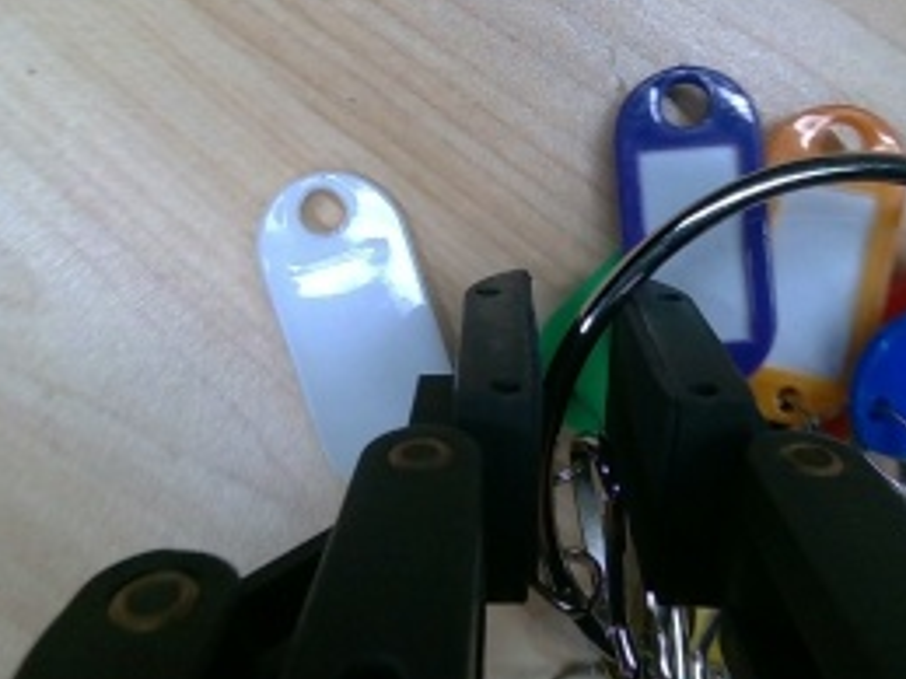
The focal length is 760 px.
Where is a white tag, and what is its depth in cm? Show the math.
Position in the image: (344, 285)
Endpoints: (287, 339), (423, 291)
Apparent size = sqrt((423 - 287)^2 + (339 - 291)^2) = 144 px
Actual size: about 2.2 cm
Depth = focal length * actual size / apparent size = 760 * 2.2 / 144 = 11.6 cm
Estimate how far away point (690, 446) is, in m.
0.072
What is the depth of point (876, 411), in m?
0.105
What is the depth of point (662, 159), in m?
0.111
